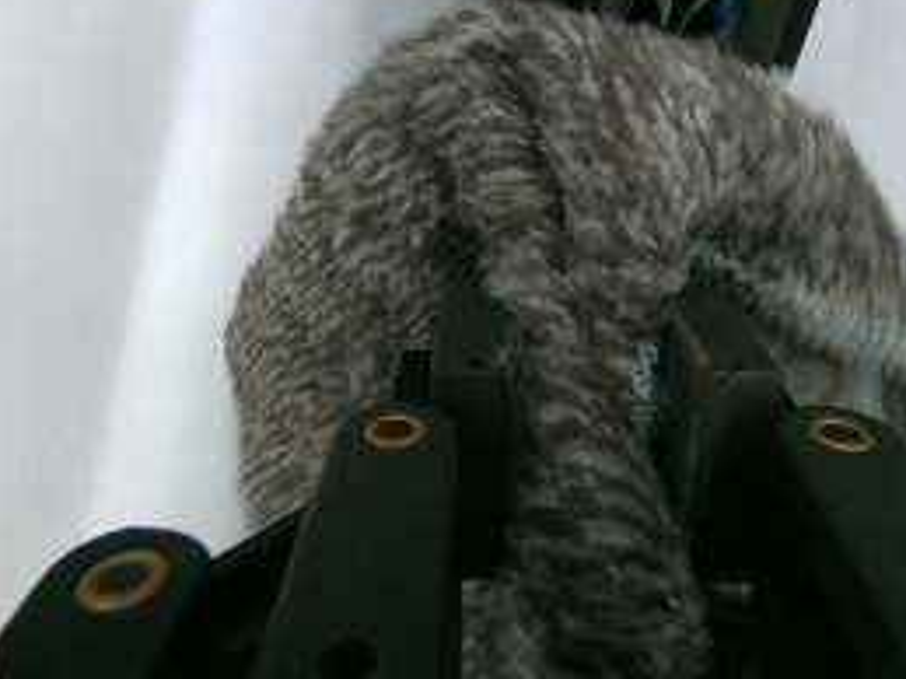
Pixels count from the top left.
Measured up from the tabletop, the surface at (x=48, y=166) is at 0 millimetres.
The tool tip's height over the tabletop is 72 millimetres.
